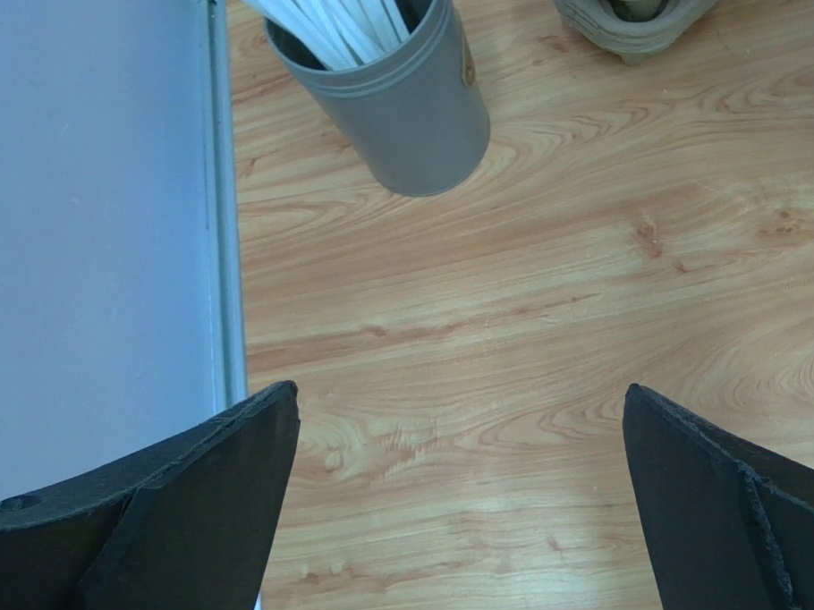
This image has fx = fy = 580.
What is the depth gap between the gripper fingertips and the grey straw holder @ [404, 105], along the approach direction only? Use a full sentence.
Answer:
In the gripper's forward direction, the gap from the tips to the grey straw holder measures 0.244 m.
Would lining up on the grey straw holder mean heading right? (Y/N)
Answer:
N
